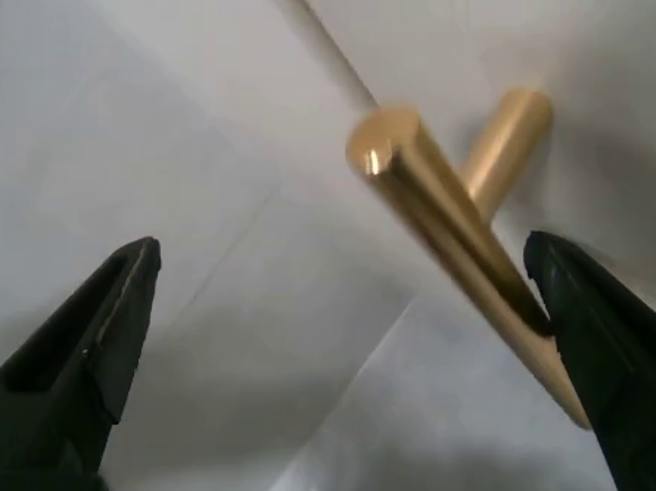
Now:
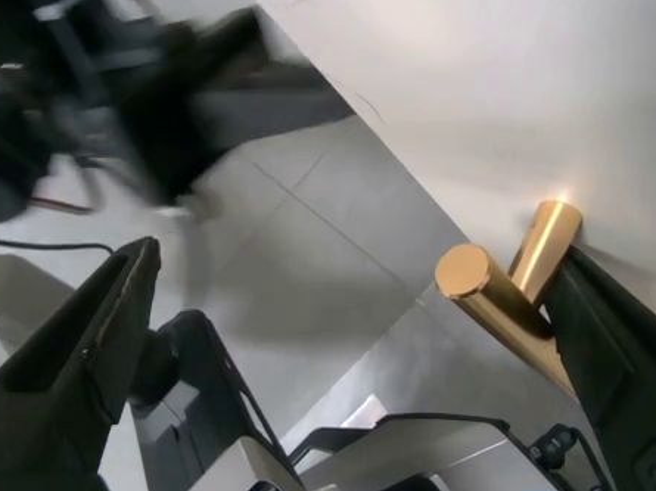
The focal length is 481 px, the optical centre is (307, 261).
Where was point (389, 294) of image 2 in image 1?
[310, 395]
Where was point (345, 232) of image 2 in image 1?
[253, 338]
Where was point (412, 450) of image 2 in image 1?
out of view
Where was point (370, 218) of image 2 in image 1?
[278, 321]
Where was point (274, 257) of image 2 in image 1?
[176, 375]
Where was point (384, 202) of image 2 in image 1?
[290, 303]
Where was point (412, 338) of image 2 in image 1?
[339, 440]
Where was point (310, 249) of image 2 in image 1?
[215, 362]
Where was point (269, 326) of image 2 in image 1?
[178, 450]
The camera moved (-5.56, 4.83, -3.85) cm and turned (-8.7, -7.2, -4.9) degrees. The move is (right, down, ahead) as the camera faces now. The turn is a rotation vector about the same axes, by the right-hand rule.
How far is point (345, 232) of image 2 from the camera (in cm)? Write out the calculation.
Match in image 1: (253, 338)
Lens distortion: small
Without the rotation = (253, 338) rotated by (8.7, 7.2, 4.9) degrees = (311, 262)
Parallax in x = 311 − 345 = -34 px
Pixels from centre = 311 − 307 = 4 px
Depth = (focal length × move right − pixels from centre × move ahead) ÷ parallax = (481 × (-5.56) − 4 × (-3.85)) ÷ (-34) = (-2674.36 − (-15.4)) ÷ (-34) = -2658.96 ÷ (-34) = 78.2 cm
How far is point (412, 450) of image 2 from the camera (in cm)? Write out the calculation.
Match in image 1: out of view, so can't triangulate
Depth ≈ 57.6 cm
